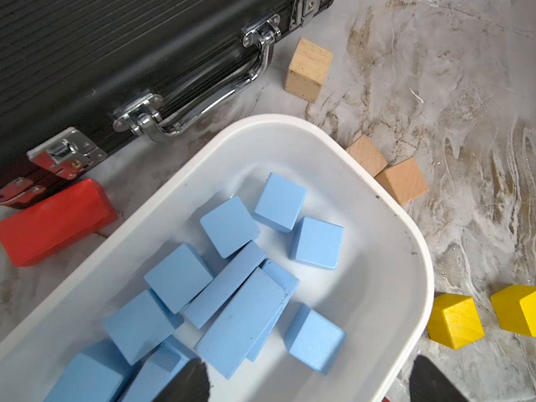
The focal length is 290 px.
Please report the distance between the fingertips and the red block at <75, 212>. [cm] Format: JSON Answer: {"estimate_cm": 18.5}
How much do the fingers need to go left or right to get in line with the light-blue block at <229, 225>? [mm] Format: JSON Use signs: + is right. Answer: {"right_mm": -53}
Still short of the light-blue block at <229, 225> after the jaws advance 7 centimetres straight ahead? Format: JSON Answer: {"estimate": true}
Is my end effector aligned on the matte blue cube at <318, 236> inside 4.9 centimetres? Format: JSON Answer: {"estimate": true}
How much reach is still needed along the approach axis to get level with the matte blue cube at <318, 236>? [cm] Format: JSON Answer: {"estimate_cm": 11.1}
